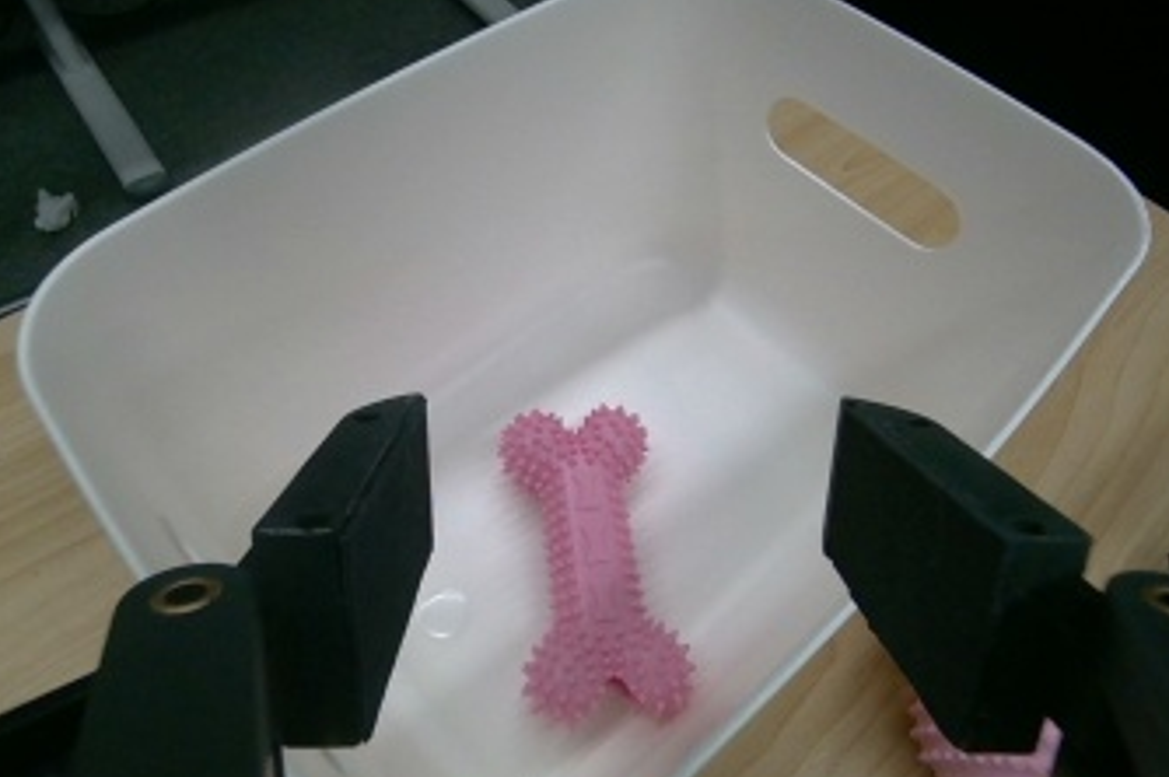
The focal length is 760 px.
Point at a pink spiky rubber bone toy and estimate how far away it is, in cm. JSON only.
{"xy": [603, 645], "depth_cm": 25.5}
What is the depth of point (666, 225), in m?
0.346
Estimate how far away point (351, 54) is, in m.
1.499
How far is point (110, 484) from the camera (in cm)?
16.2
